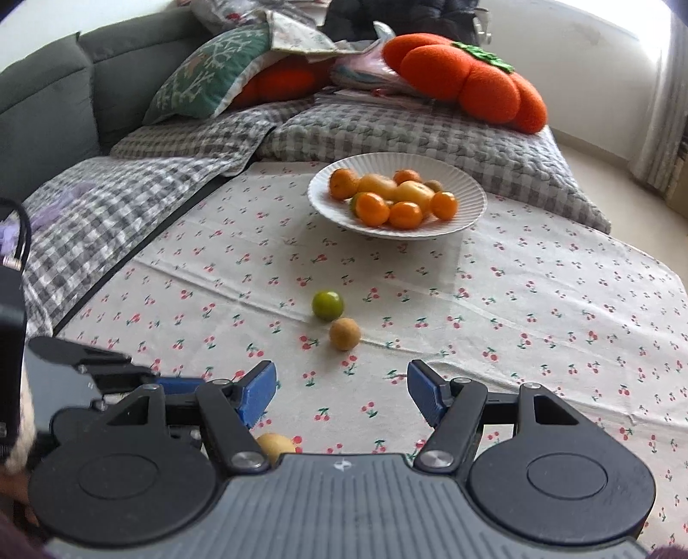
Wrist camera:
pixel (72, 325) or pixel (469, 102) in front	Pixel (72, 325)
pixel (575, 105) or pixel (394, 371) in front	Pixel (394, 371)
pixel (111, 333) or pixel (345, 132) in front	Pixel (111, 333)
direct distance pixel (575, 105)–pixel (72, 325)	2663mm
pixel (128, 293) z distance from camera	320mm
3D distance between pixel (128, 293) and pixel (469, 102)	597mm
direct distance pixel (111, 333)–pixel (345, 132)	445mm
